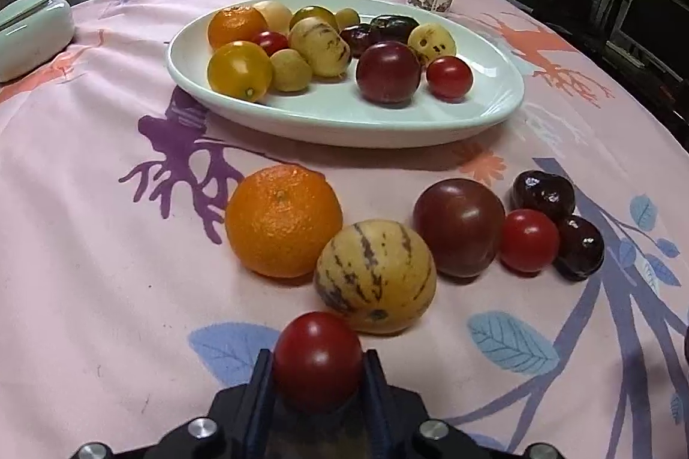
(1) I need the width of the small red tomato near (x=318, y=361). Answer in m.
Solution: 0.027 m.
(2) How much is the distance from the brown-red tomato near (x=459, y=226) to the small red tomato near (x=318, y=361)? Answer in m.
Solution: 0.073 m.
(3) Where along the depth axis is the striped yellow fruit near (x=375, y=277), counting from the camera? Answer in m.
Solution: 0.109 m.
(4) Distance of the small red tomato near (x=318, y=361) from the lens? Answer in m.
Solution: 0.104 m.
